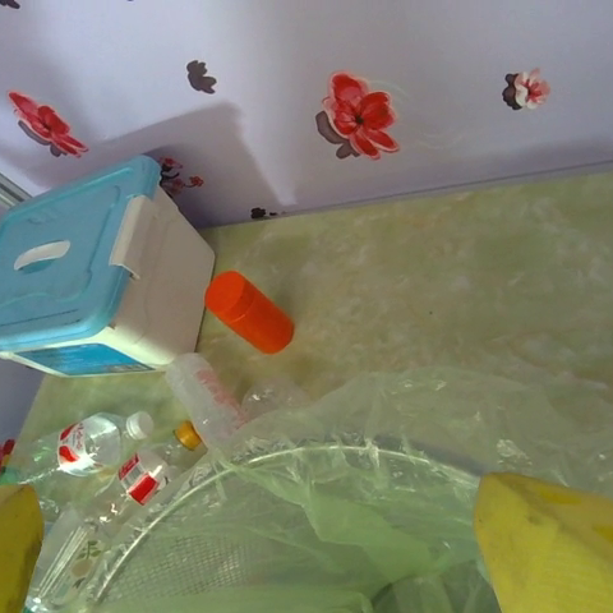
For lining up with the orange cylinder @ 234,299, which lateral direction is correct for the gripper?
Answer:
Left.
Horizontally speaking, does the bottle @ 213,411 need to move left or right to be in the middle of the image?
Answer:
Right.
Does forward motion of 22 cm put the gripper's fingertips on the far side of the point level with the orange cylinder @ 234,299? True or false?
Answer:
False.
